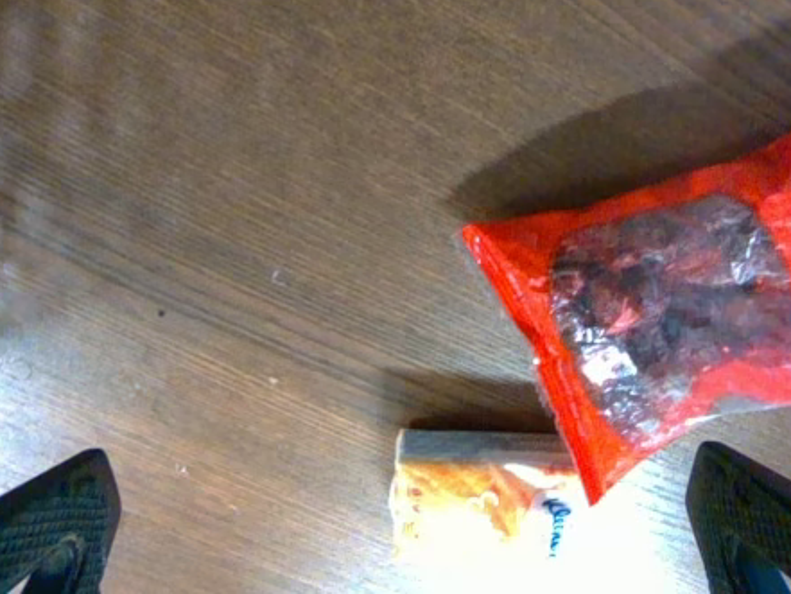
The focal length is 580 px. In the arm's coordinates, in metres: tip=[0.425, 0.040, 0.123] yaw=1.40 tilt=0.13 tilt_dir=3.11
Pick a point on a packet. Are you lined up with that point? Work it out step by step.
Packet: at (754, 288)
Going straight down, the gripper lands at: (410, 247)
Error right in the picture: about 0.109 m
Error up in the picture: about -0.001 m
Picture right, in the arm's axes = (cos(yaw), sin(yaw)) = (cos(1.40), sin(1.40)) = (0.170, 0.985)
Picture up, in the arm's axes = (-sin(yaw), cos(yaw)) = (-0.985, 0.170)
Move = error right * picture right + error up * picture up = 0.109 * (0.170, 0.985) + (-0.001) * (-0.985, 0.170) = (0.020, 0.107) m
Goal = tip + move = (0.425, 0.040) + (0.020, 0.107) = (0.445, 0.147) m
Distance to move = sqrt(0.020^2 + 0.107^2) = 0.109 m
Lined up (within 0.02 m)? 0.109 >= 0.02, so no
